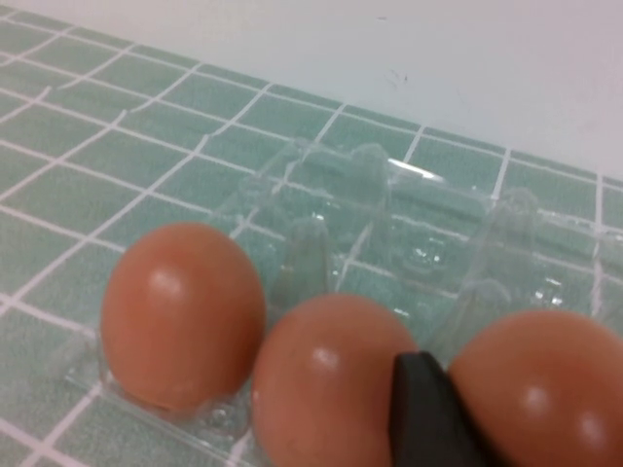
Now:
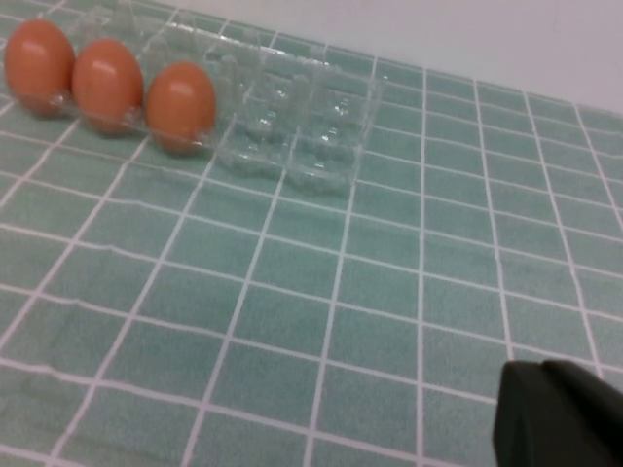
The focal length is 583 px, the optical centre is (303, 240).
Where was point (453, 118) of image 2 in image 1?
out of view
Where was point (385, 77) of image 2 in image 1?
out of view
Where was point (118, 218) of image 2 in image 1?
out of view
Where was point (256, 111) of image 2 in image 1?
out of view
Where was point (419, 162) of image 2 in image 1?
out of view
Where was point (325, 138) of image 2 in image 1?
out of view
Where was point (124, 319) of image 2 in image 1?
out of view
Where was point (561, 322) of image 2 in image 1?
out of view
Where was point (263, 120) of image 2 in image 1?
out of view
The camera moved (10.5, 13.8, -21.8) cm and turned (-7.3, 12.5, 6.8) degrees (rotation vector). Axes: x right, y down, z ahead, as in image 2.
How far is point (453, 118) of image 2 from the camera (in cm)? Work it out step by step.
In image 1: out of view, so can't triangulate
Depth by eye ≈ 45.8 cm
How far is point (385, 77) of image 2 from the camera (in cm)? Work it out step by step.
In image 1: out of view, so can't triangulate
Depth by eye ≈ 48.5 cm
